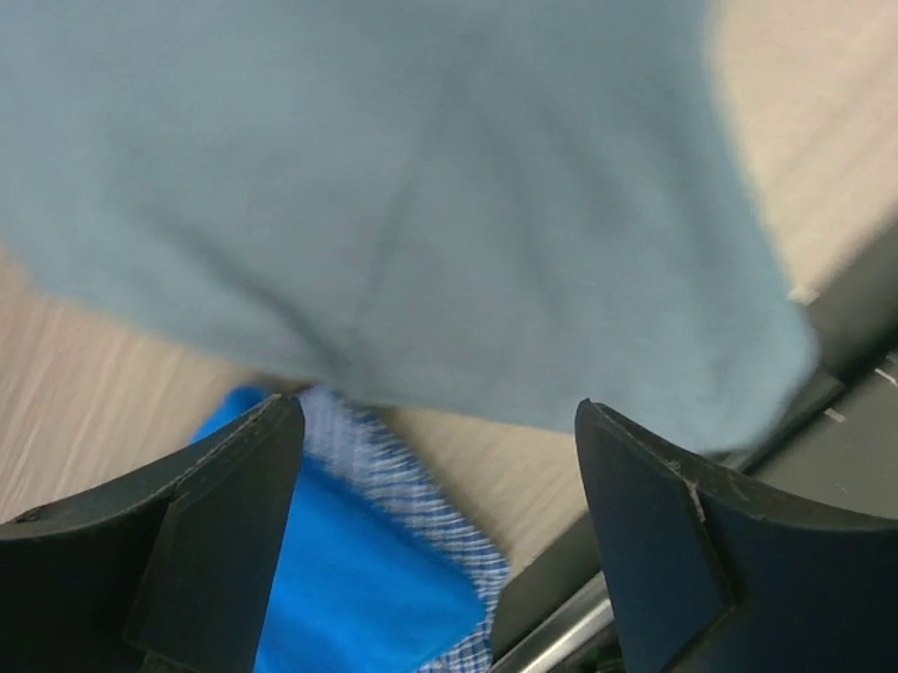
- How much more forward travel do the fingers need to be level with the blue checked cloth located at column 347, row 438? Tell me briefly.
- Looks like 4.0 centimeters.
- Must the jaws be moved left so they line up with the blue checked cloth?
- yes
